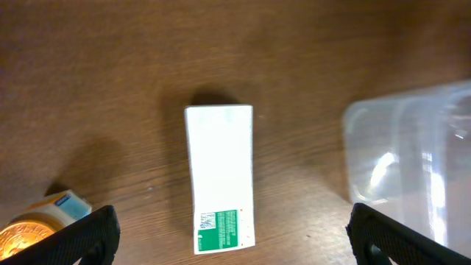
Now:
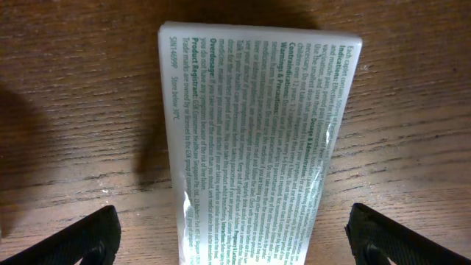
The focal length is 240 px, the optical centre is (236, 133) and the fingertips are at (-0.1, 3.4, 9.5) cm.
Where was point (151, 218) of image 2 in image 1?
[173, 204]
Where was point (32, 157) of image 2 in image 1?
[115, 172]
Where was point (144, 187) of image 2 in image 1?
[169, 184]
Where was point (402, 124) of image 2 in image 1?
[285, 138]
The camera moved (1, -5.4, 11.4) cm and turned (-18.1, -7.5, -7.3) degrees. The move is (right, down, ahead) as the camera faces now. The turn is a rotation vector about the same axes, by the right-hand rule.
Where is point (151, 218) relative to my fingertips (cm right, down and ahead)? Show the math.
Match in image 1: (173, 204)
Lens distortion: small
With the camera's turn undone = (173, 204) rotated by (18.1, 7.5, 7.3) degrees = (204, 119)
Disparity in y = 119 - 218 = -99 px
Pixels from centre = 119 - 133 = -14 px
Depth = (focal length * move down - pixels from centre * move ahead) / disparity = (240 * (-5.4) - (-14) * 11.4) / (-99) = (-1296 - (-159.6)) / (-99) = -1136.4 / (-99) = 11.5 cm
Right of the camera = (x - centre x) * depth / focal length = (151 - 236) * 11.5 / 240 = -4.1 cm
Down from the camera = (y - centre y) * depth / focal length = (218 - 133) * 11.5 / 240 = 4.1 cm
Offset = (right, down, depth) - fingertips = (-4.1, 4.1, 11.5) - (-0.1, 3.4, 9.5) = (-4.0, 0.7, 2.0) cm
Between the fingers? maybe
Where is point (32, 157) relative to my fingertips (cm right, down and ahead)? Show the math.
Match in image 1: (115, 172)
Lens distortion: small
With the camera's turn undone = (115, 172) rotated by (18.1, 7.5, 7.3) degrees = (152, 82)
Disparity in x = 152 - 32 = 120 px
Pixels from centre = 152 - 236 = -84 px
Depth = (focal length * move right - pixels from centre * move ahead) / disparity = (240 * 1 - (-84) * 11.4) / 120 = (240 - (-957.6)) / 120 = 1197.6 / 120 = 10.0 cm
Right of the camera ≈ -8.7 cm
Down from the camera ≈ 1.0 cm
Offset = (right, down, depth) - fingertips = (-8.7, 1.0, 10.0) - (-0.1, 3.4, 9.5) = (-8.6, -2.4, 0.5) cm
Between the fingers? no
